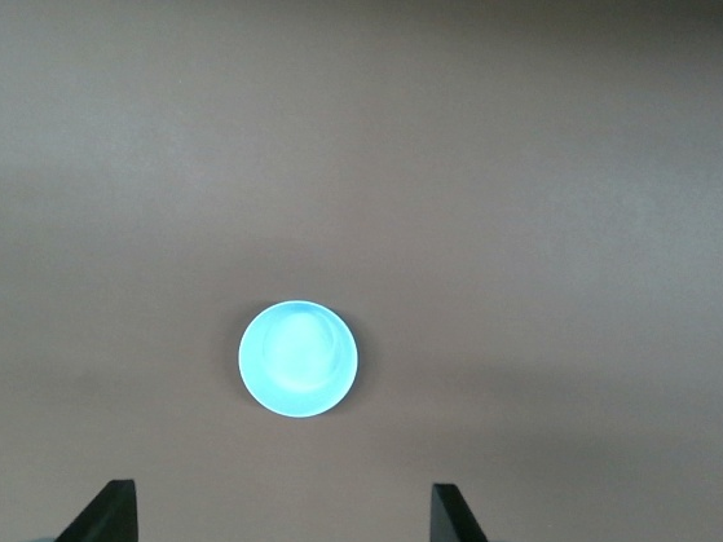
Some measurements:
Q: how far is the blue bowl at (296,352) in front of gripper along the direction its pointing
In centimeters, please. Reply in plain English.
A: Along the tool axis, the blue bowl at (296,352) sits beyond the tool tip by 37.9 cm.
